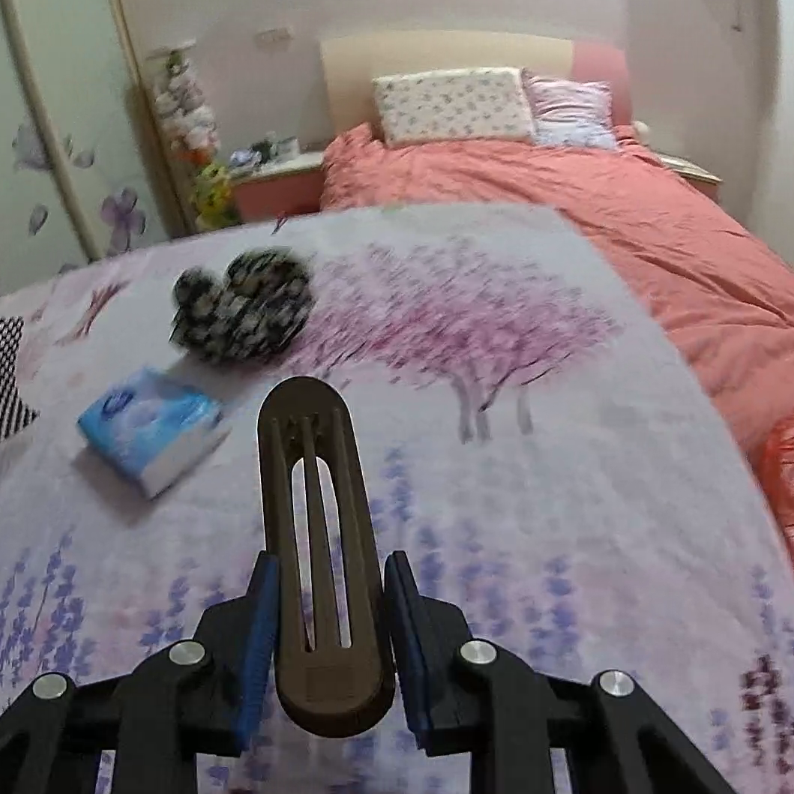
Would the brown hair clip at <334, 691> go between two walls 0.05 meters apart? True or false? True
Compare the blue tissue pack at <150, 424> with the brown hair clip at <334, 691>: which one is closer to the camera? The brown hair clip sits closer.
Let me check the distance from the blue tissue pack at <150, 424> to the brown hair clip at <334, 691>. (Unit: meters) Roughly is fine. roughly 0.16 meters
